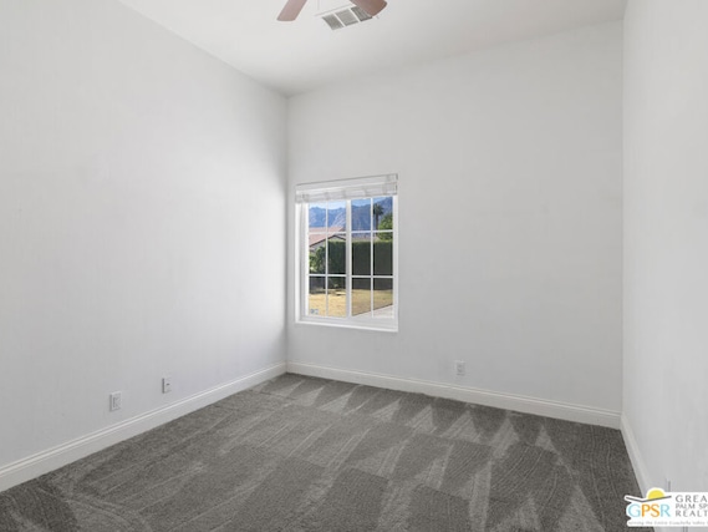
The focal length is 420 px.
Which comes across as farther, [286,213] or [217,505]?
[286,213]

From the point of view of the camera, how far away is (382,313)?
167 inches

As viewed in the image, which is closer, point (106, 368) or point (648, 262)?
point (648, 262)

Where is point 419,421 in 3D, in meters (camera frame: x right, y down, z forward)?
(0.51, 1.20, 3.29)

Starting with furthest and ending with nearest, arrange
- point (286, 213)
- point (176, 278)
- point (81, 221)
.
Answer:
point (286, 213)
point (176, 278)
point (81, 221)

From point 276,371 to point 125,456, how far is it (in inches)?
73.5

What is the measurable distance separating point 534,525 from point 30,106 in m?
3.56

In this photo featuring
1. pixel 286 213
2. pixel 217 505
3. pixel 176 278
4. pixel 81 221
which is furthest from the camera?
pixel 286 213

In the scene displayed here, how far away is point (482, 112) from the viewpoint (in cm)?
365

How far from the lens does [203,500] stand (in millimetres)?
2255

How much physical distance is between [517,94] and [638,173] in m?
1.30

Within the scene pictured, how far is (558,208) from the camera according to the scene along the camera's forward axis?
3.39 m

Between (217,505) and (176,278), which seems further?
(176,278)

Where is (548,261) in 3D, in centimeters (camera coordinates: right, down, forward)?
(154, -4, 343)

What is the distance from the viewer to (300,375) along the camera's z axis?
4.46 m

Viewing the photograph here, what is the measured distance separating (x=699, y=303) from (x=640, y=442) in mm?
1397

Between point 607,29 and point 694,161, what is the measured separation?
86.7 inches

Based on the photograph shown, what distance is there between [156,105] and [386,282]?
251 cm

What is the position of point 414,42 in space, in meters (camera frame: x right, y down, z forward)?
(0.50, -1.85, 3.54)

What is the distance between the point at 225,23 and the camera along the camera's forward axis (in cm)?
318

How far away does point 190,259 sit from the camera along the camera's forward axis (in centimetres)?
346

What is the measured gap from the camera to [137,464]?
2.61 m

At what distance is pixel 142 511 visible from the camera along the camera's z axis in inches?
84.9
